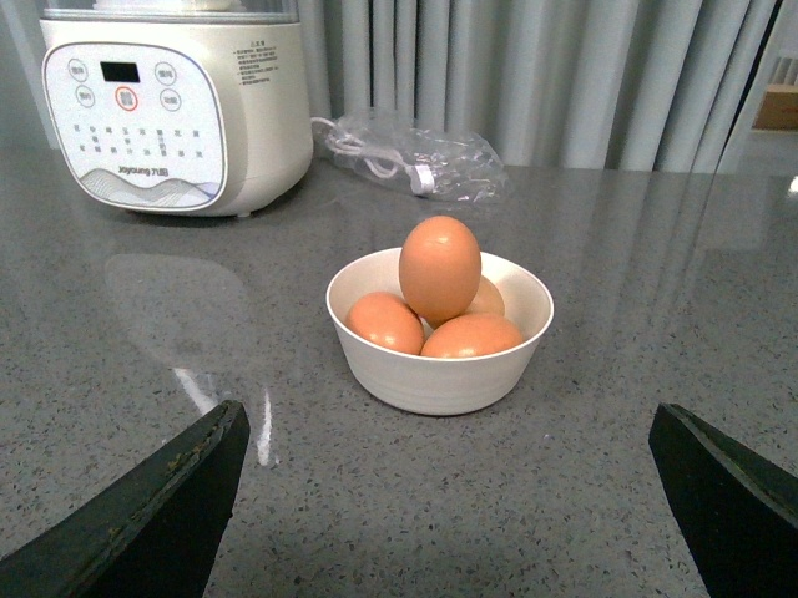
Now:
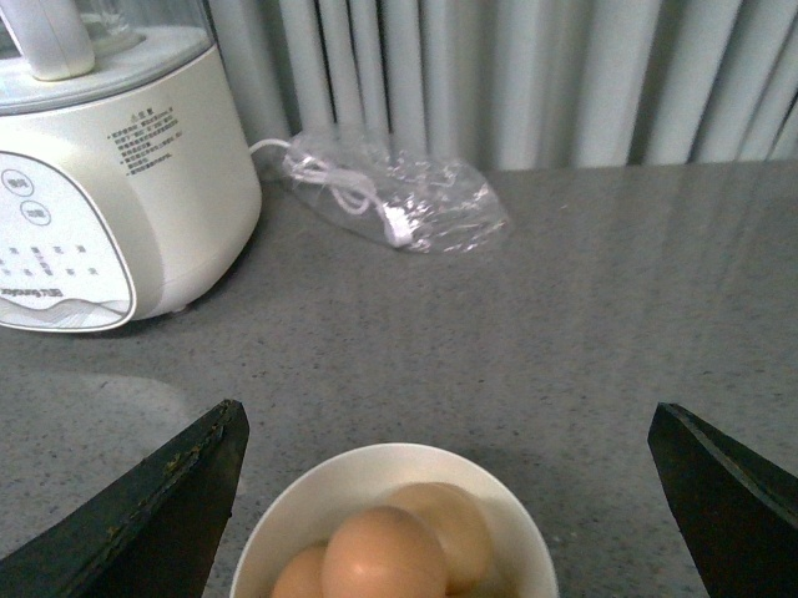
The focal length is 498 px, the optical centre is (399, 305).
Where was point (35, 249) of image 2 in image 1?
[159, 131]
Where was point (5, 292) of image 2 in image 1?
[122, 170]
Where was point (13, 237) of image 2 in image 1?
[145, 119]
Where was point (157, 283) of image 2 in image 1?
[241, 176]
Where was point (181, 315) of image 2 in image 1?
[245, 220]
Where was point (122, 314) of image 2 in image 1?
[211, 196]
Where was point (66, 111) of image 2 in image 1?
[211, 27]
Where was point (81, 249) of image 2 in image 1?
[196, 134]
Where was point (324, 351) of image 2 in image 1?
[366, 243]
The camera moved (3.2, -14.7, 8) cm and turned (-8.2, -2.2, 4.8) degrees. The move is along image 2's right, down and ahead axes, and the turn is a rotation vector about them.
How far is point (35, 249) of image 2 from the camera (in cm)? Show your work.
Same point in image 1: (159, 131)
Lens distortion: small
With the camera's turn undone = (159, 131) rotated by (8.2, 2.2, -4.8) degrees = (151, 72)
Disparity in y = 72 - 249 = -177 px
Pixels from centre = 72 - 305 = -233 px
Depth = (focal length * move down - pixels from centre * move ahead) / disparity = (498 * (-14.7) - (-233) * 8) / (-177) = (-7320.6 - (-1864)) / (-177) = -5456.6 / (-177) = 30.8 cm
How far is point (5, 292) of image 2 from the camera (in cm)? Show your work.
Same point in image 1: (122, 170)
Lens distortion: small
With the camera's turn undone = (122, 170) rotated by (8.2, 2.2, -4.8) degrees = (121, 118)
Disparity in y = 118 - 292 = -174 px
Pixels from centre = 118 - 305 = -187 px
Depth = (focal length * move down - pixels from centre * move ahead) / disparity = (498 * (-14.7) - (-187) * 8) / (-174) = (-7320.6 - (-1496)) / (-174) = -5824.6 / (-174) = 33.5 cm
